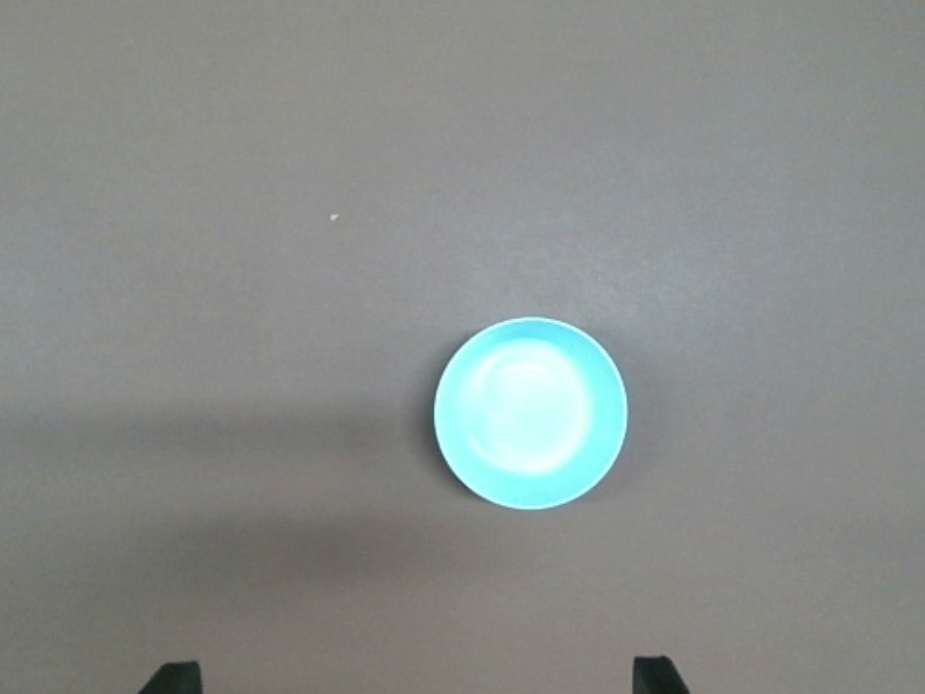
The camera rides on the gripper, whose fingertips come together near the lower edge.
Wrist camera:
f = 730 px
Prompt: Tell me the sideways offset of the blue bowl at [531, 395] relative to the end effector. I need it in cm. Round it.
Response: 6 to the right

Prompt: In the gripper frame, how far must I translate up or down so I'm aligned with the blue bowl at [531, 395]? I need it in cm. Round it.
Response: 3 up

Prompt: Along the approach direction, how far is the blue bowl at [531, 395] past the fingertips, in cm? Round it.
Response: 33

